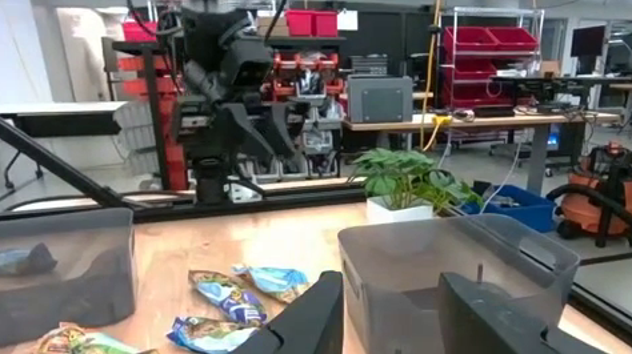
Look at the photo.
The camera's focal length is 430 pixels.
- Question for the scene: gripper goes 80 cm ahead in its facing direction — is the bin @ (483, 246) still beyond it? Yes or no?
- No
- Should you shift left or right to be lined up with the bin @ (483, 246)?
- Right
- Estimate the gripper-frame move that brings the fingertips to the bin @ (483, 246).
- 14.0 cm right, 14.9 cm down and 34.7 cm forward
